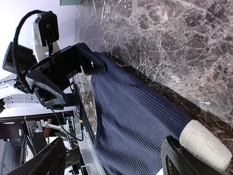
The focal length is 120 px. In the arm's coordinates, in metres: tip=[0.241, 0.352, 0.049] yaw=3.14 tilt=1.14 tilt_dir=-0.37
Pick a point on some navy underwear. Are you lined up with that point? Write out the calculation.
Navy underwear: pixel (134, 121)
Spot straight below the gripper: (146, 140)
Offset right in the image ≈ -0.022 m
Offset up in the image ≈ 0.013 m
Image right, in the arm's axes = (cos(yaw), sin(yaw)) = (cos(3.14), sin(3.14)) = (-1.000, 0.002)
Image up, in the arm's axes = (-sin(yaw), cos(yaw)) = (-0.002, -1.000)
Move = offset right × image right + offset up × image up = -0.022 × (-1.000, 0.002) + 0.013 × (-0.002, -1.000) = (0.022, -0.013) m
Goal = tip + move = (0.241, 0.352) + (0.022, -0.013) = (0.263, 0.339) m
Length of the move = √(0.022² + (-0.013)²) = 0.026 m
Lined up (within 0.02 m)? 0.026 ≥ 0.02, so no
